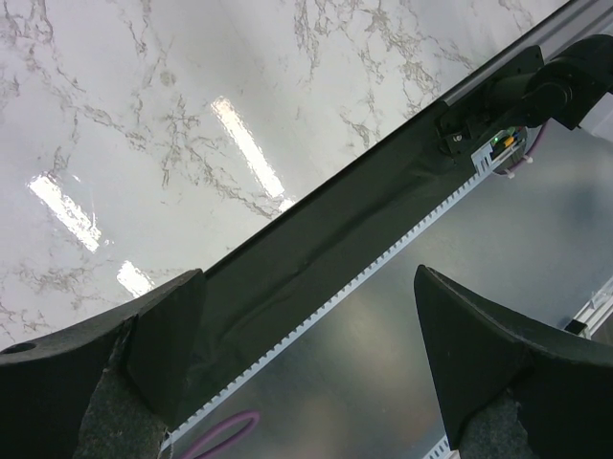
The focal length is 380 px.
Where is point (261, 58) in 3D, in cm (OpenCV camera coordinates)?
(-5.0, -16.7, 36.2)

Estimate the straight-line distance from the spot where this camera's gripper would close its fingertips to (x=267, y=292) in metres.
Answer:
0.272

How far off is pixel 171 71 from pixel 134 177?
101mm

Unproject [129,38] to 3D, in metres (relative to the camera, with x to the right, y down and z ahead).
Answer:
(-0.154, -0.162, 0.313)

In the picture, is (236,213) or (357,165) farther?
(357,165)

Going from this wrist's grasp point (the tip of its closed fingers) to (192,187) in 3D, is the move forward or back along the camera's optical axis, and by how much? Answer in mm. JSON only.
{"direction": "forward", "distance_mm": 212}

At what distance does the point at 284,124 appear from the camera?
387mm

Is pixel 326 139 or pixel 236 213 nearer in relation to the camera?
pixel 236 213

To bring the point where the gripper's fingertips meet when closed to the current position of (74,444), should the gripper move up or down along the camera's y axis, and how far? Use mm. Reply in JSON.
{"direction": "down", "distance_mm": 23}

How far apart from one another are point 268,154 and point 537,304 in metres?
0.545

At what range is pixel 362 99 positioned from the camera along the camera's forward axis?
41.9 cm

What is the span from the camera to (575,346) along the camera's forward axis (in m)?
0.070

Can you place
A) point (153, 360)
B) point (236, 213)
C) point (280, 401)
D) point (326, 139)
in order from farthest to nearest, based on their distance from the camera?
point (280, 401) → point (326, 139) → point (236, 213) → point (153, 360)

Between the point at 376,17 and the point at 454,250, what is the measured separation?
0.314 meters

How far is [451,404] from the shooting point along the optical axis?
0.360 feet

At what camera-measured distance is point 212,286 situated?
15.21 inches

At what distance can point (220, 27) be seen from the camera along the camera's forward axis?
0.341 metres

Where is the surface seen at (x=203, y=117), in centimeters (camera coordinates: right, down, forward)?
(-10.2, -10.7, 35.2)

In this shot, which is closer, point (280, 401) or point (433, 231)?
point (280, 401)

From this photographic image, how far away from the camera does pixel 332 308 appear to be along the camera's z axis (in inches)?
18.03

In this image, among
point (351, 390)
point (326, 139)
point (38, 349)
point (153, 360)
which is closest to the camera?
point (38, 349)

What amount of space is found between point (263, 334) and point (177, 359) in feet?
1.026

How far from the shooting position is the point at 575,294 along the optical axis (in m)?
0.686

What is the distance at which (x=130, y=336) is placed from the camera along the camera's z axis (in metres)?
0.089

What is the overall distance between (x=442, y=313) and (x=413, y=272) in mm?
397

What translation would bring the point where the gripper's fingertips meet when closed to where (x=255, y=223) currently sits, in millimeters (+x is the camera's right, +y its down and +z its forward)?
(-58, -27, 246)

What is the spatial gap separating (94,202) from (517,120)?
46.7cm
